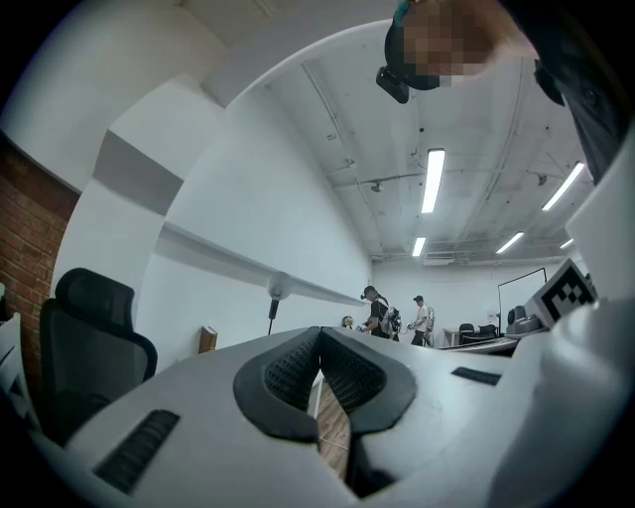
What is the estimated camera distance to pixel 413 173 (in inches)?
75.20

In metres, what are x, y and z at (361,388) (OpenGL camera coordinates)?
(0.024, -0.074, -0.064)

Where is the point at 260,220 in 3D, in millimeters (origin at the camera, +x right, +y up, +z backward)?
(-416, 241, -1029)

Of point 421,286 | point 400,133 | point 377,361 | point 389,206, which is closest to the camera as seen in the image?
point 377,361

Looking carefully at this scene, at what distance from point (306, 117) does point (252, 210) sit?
133.3 cm

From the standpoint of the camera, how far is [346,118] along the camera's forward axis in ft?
4.663

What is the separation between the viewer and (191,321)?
2.268 feet

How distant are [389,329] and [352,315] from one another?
1.529 metres

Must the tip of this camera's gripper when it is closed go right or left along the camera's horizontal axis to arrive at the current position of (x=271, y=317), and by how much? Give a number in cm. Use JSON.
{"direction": "left", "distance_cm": 28.6}

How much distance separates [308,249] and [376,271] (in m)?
4.202

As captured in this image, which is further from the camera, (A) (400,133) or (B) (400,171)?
(B) (400,171)

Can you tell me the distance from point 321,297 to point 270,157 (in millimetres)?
1837

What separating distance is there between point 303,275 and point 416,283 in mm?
4578

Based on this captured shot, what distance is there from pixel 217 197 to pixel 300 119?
1.417m

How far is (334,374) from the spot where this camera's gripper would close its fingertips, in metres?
0.038

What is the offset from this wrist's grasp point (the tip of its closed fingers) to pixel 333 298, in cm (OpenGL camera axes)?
(26.3, -70.8, -240.0)

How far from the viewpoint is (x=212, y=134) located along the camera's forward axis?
20.43 inches

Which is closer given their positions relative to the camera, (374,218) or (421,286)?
(374,218)

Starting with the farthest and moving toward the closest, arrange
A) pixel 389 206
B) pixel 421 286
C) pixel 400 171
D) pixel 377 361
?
pixel 421 286, pixel 389 206, pixel 400 171, pixel 377 361

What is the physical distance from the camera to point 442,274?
414.8cm

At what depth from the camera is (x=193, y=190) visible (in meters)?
0.616

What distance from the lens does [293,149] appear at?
4.569 feet

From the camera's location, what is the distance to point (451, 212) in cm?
262.5

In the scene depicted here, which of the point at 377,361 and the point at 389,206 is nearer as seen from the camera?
the point at 377,361

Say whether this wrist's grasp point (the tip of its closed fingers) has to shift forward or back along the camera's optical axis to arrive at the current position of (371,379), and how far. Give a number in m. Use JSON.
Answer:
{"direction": "back", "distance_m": 0.051}

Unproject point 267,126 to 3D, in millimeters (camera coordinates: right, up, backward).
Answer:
(-448, 1131, -1052)

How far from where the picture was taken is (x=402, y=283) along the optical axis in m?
4.615
